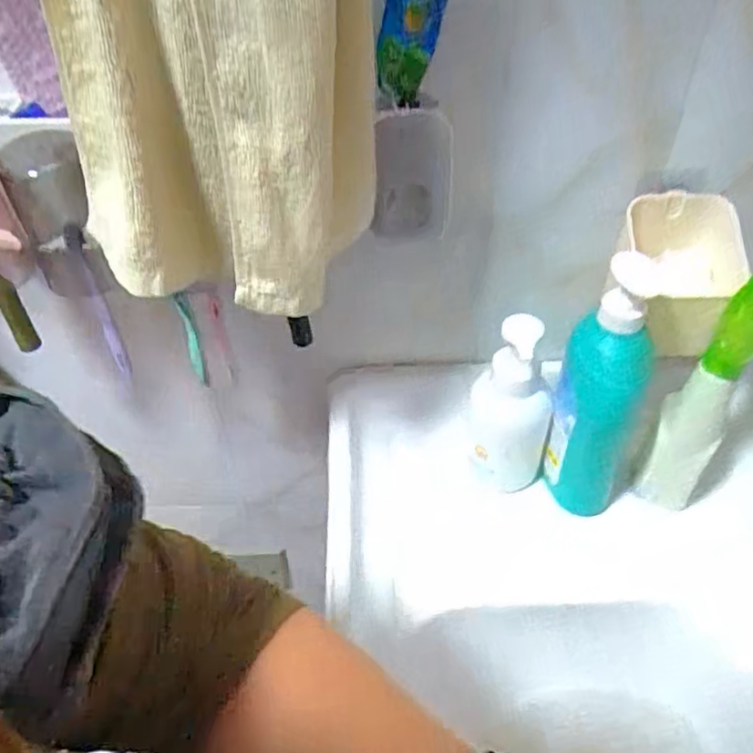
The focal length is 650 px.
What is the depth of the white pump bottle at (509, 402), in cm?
61.8
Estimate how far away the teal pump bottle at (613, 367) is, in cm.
59.4
